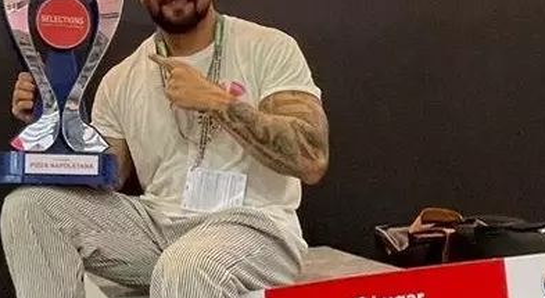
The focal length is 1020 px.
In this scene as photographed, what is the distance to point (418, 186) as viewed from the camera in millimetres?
2840

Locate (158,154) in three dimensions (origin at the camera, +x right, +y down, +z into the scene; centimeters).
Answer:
(-23, 1, 201)

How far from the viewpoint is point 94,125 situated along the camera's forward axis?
6.89 ft

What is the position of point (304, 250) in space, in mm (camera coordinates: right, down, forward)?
(59, 188, 1893)

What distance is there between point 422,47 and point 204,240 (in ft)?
4.51

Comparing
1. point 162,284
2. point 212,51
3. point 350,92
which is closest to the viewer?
point 162,284

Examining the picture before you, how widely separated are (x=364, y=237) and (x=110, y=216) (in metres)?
1.13

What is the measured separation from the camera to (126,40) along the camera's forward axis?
104 inches

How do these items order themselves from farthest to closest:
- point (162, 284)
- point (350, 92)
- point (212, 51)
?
1. point (350, 92)
2. point (212, 51)
3. point (162, 284)

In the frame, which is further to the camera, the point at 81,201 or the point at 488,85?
the point at 488,85

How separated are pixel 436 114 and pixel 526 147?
0.96 ft

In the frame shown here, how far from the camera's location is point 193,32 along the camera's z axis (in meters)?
2.04

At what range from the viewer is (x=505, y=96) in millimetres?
2915

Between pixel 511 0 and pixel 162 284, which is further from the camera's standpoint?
pixel 511 0

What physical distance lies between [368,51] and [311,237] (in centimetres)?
53

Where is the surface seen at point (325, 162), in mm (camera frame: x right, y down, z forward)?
(95, 25, 1856)

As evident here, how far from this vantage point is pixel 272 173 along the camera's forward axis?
1960 millimetres

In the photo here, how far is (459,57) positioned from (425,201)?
0.42 m

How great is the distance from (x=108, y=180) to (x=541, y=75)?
1586mm

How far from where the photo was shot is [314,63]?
2760mm

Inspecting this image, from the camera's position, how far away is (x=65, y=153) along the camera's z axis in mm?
1766

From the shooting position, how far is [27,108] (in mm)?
1848

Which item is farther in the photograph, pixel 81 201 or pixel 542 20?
pixel 542 20
